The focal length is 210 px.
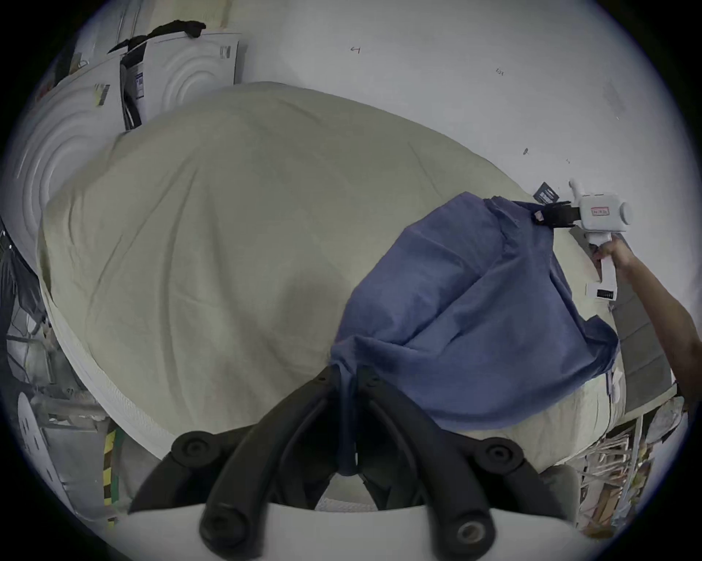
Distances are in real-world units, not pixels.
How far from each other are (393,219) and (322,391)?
21.1 cm

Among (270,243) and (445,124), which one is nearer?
(270,243)

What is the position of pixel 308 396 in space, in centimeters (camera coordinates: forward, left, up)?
(7.8, 1.8, -4.9)

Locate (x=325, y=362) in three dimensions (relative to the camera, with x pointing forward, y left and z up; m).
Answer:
(0.141, 0.018, -0.058)

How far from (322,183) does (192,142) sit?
0.272 meters

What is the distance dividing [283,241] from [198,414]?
15.9 cm

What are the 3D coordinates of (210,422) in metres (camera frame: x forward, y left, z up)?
(0.096, 0.095, -0.095)

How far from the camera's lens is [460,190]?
36.8 centimetres

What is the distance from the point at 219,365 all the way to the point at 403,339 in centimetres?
13.8

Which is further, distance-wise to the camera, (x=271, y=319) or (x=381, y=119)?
(x=381, y=119)

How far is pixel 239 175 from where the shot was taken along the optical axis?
215 millimetres

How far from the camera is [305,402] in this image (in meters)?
0.073

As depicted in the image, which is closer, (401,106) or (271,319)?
(271,319)

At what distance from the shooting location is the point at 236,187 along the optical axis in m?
0.204

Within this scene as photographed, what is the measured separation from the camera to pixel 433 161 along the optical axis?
1.377ft

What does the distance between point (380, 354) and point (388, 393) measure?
0.059 meters

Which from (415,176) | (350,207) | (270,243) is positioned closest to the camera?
(270,243)

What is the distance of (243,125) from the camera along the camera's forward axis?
29.7 centimetres

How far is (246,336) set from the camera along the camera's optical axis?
13.4cm

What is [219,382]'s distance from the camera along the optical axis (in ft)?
0.369

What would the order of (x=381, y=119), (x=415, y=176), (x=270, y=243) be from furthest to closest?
(x=381, y=119)
(x=415, y=176)
(x=270, y=243)

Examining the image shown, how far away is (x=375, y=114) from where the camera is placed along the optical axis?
598 mm

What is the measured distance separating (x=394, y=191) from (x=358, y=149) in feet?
0.432
